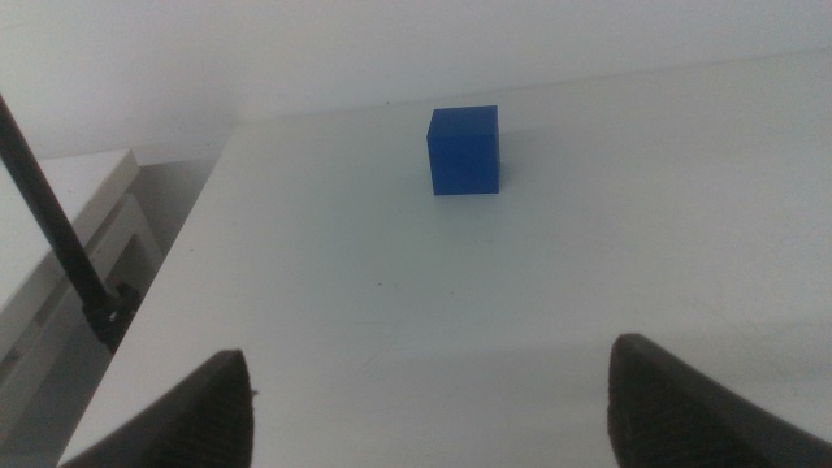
Could a parallel gripper set to 20 mm close around the blue cube at x=464, y=151? (Y/N) Answer: N
Please give distance of the blue cube at x=464, y=151 from the thin dark pole at x=59, y=228. Tell me briefly. Answer: Approximately 288 mm.
